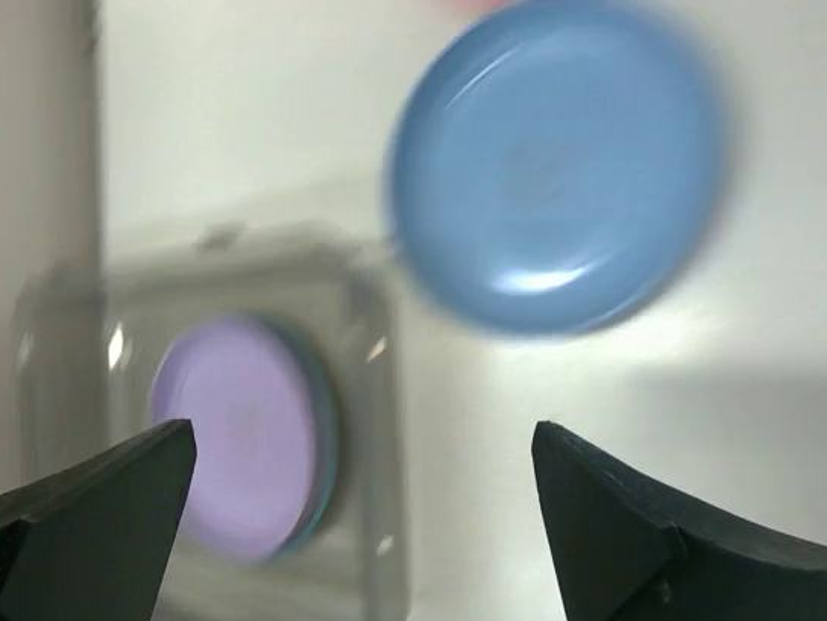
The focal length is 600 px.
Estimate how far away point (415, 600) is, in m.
0.438
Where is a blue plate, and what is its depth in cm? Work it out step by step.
Position in the image: (557, 166)
Opposite edges: (392, 167), (723, 167)
Size in the image = 723 - 392 = 331 px
True size: about 19.9 cm
Distance from the camera = focal length * true size / size in the image = 600 * 19.9 / 331 = 36.1 cm
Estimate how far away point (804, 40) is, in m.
0.294
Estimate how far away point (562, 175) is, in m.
0.362
